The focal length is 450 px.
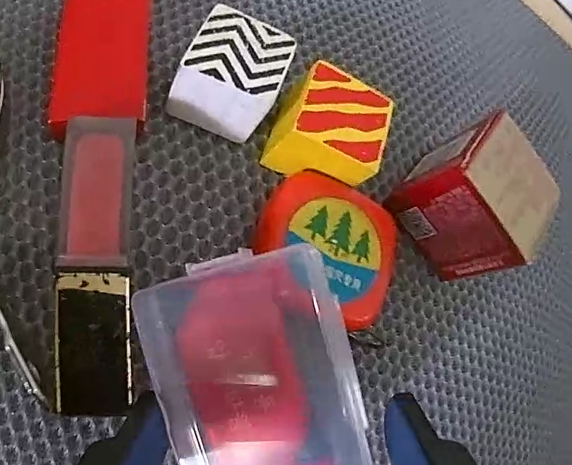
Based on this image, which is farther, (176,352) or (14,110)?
(14,110)

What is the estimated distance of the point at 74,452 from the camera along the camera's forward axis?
120 millimetres

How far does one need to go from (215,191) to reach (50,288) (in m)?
0.066

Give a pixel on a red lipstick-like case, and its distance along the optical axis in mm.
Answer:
(96, 186), 119 mm

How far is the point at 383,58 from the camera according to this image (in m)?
0.202

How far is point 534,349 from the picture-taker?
0.679 feet

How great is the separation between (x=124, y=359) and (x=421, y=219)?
11.8 centimetres

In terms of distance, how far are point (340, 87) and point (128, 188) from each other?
7.6 cm

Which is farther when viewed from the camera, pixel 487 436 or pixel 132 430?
pixel 487 436

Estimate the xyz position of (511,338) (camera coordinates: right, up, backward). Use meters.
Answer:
(0.115, -0.051, -0.201)

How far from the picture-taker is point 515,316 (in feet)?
0.670

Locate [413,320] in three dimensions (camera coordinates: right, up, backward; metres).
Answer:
(0.053, -0.036, -0.178)

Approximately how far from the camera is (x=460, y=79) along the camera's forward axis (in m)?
0.222

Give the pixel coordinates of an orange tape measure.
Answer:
(331,244)

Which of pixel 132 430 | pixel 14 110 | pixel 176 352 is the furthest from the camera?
pixel 14 110

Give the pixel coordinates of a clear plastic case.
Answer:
[252,381]

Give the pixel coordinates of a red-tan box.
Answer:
(476, 207)

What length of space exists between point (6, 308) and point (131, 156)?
2.53 inches

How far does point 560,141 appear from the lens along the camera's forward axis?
0.255 meters

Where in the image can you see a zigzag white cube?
(233, 70)

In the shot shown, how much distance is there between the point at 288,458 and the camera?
106 millimetres

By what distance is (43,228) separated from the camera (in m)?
0.132

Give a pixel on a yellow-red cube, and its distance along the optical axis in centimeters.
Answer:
[331,124], 14.1 centimeters
